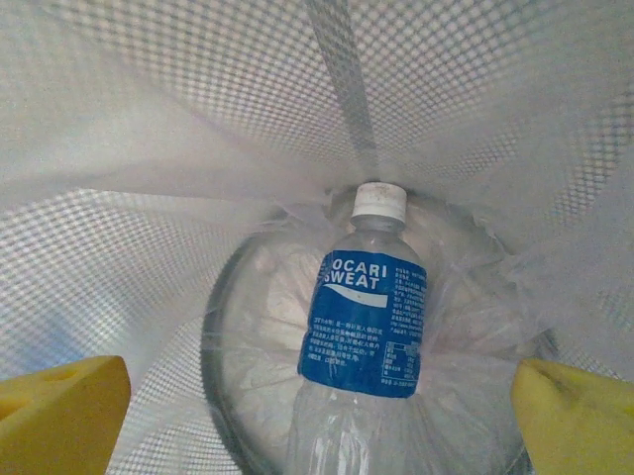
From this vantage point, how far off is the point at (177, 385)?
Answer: 26.1 cm.
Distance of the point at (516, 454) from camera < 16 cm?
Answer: Nope.
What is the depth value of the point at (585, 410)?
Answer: 7.0 cm.
